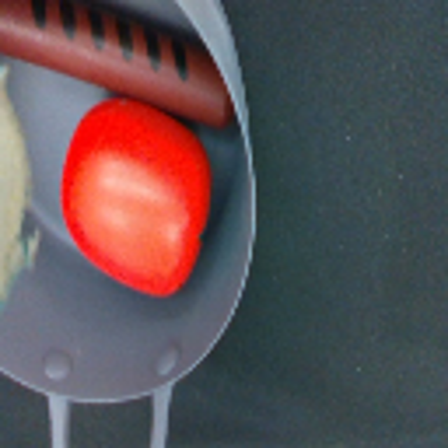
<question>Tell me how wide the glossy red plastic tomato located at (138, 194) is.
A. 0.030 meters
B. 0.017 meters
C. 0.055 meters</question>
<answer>C</answer>
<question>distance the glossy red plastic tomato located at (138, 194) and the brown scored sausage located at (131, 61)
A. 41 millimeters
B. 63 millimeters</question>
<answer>A</answer>
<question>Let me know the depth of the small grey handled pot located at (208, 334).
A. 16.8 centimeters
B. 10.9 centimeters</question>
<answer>A</answer>
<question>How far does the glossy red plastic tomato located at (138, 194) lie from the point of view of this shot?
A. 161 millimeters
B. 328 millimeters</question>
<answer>A</answer>
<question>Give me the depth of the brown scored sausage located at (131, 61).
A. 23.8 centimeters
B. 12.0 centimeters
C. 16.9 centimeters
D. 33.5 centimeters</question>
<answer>C</answer>
